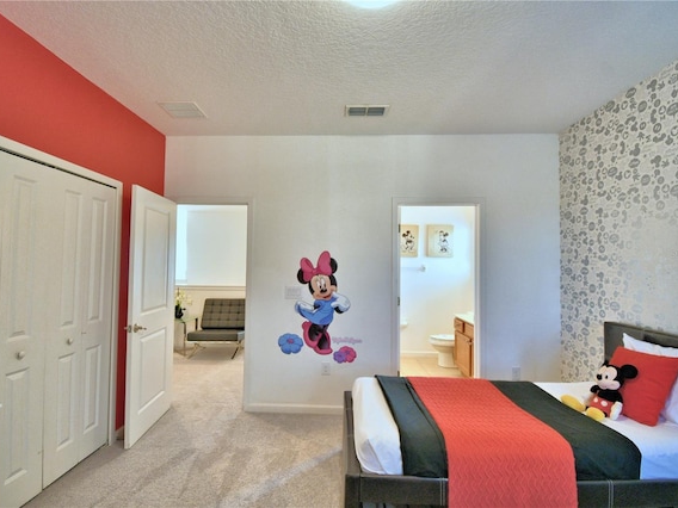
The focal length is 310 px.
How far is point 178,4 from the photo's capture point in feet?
4.84

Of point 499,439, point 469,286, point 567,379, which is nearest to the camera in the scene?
point 499,439

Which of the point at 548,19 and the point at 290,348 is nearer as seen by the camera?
the point at 548,19

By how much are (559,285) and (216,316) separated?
14.9 feet

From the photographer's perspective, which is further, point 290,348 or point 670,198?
point 290,348

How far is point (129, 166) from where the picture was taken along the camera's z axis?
253cm

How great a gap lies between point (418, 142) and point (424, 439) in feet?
8.29

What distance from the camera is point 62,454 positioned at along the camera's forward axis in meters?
1.92

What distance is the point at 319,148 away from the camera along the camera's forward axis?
3013 millimetres

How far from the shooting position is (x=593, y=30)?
1.68 m

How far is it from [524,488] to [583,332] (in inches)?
74.2

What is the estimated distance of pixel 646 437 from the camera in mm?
1521

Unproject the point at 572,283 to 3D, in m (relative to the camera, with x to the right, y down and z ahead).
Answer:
(2.07, 0.26, 2.80)

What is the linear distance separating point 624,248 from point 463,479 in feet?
6.83

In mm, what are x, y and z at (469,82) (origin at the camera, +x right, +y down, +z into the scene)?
(895, -1180, 2147)

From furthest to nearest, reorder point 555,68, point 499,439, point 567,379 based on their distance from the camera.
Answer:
point 567,379
point 555,68
point 499,439

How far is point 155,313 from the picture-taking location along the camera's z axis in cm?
258

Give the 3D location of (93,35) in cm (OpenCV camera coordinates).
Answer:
(-137, -122, 167)

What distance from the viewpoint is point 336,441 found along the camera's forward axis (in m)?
2.44

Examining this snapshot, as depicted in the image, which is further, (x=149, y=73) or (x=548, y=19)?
(x=149, y=73)

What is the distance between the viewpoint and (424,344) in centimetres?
472

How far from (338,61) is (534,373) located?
314cm

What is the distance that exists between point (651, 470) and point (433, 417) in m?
0.96
